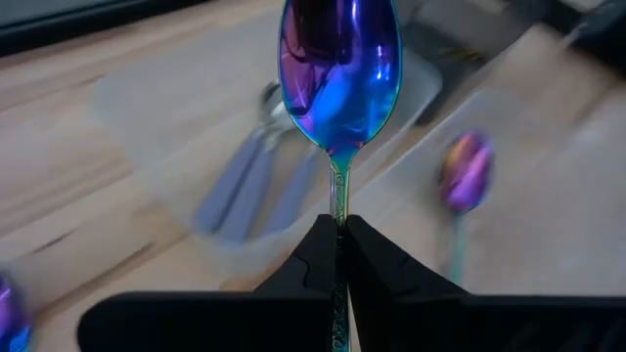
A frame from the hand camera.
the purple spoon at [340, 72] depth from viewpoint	9.9 centimeters
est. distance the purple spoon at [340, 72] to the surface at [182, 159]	19.0 centimeters
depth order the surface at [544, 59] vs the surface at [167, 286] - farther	the surface at [544, 59]
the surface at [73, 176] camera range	23.0 centimeters
